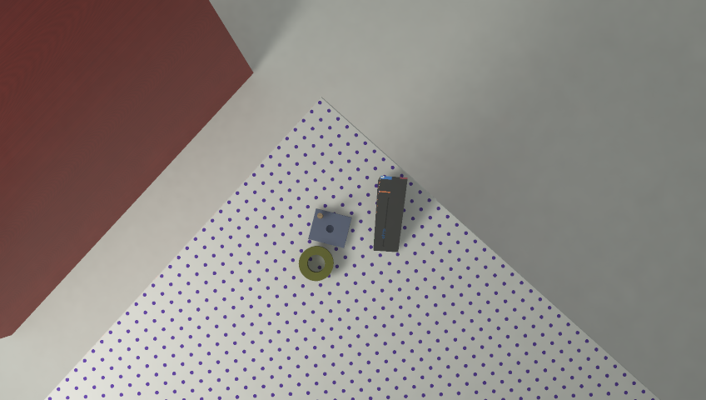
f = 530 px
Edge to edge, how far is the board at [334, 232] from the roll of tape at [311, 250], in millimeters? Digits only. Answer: 8
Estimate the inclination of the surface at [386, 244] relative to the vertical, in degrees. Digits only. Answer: 58
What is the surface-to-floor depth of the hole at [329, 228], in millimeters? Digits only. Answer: 6
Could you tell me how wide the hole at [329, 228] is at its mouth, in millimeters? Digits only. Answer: 14
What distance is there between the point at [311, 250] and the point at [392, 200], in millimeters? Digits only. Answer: 172
